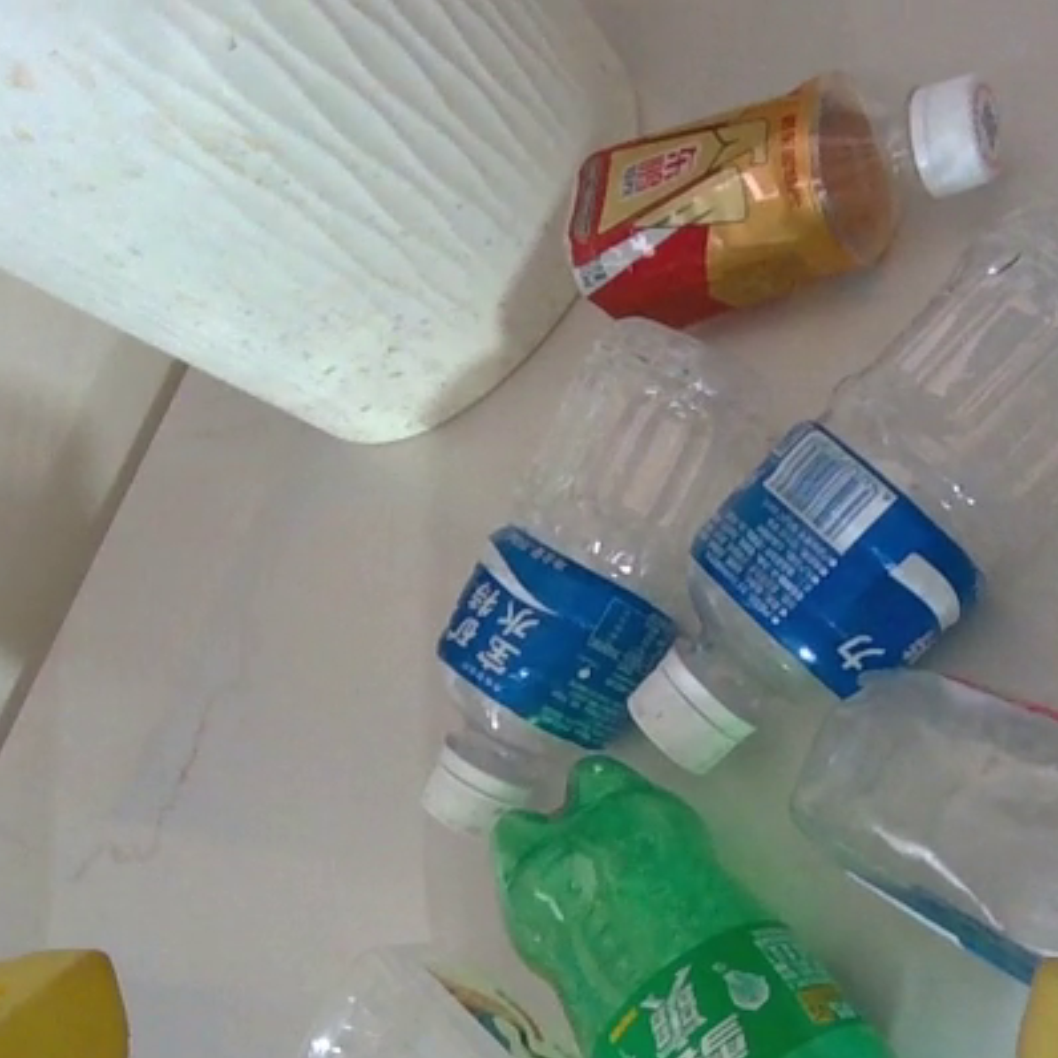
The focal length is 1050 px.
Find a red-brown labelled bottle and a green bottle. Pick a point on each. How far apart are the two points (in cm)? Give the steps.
Red-brown labelled bottle: at (766, 195), depth ≈ 30.4 cm
Green bottle: at (724, 1030), depth ≈ 22.3 cm
Offset across the image ≈ 21.5 cm
Depth offset = 30.4 - 22.3 = 8.1 cm
Straight-line distance = √(offset across the image² + depth offset²) = √(21.5² + 8.1²) = 23.0 cm
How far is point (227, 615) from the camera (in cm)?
51.8
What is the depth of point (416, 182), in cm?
36.0
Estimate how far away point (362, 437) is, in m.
0.471
